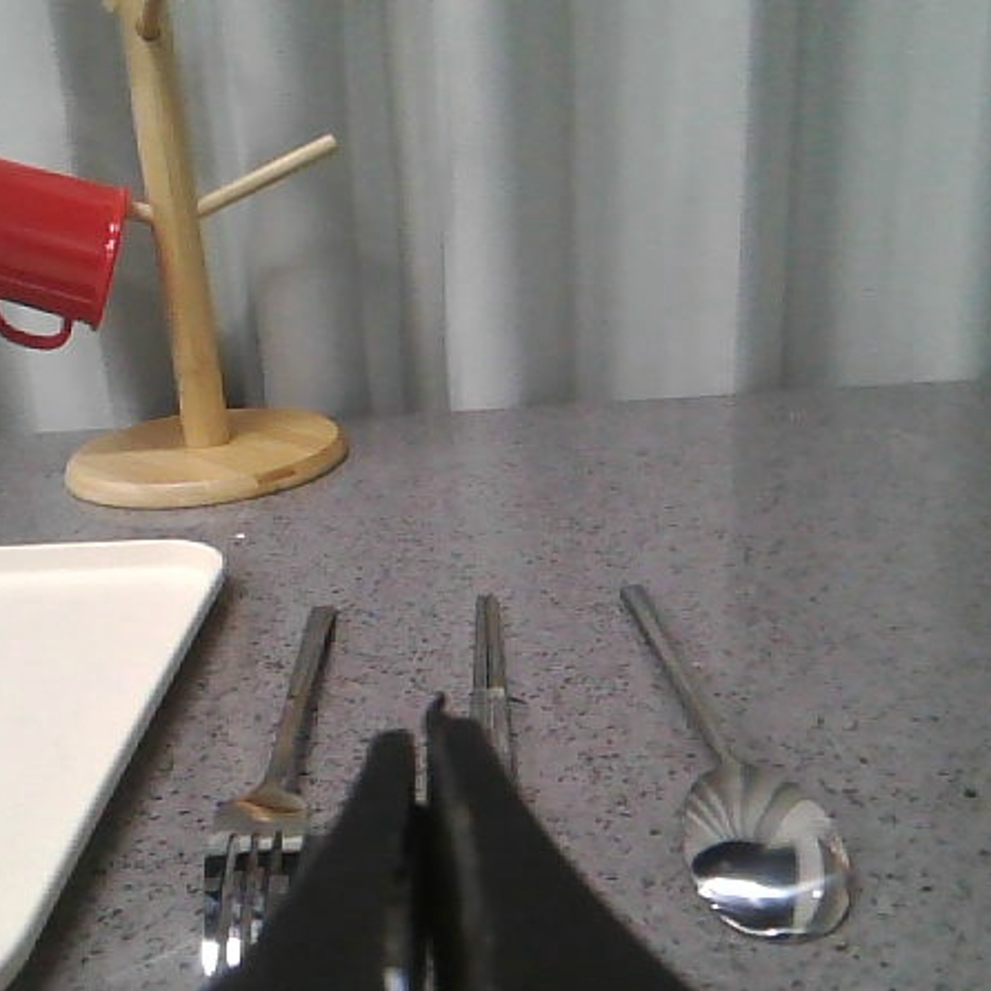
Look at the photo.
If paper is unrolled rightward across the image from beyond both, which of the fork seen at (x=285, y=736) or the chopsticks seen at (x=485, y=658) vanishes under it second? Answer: the chopsticks
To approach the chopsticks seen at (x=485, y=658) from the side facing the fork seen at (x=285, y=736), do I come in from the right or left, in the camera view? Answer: left
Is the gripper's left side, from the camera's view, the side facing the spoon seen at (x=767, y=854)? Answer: no
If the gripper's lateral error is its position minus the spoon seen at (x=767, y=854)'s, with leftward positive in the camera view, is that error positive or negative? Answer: positive
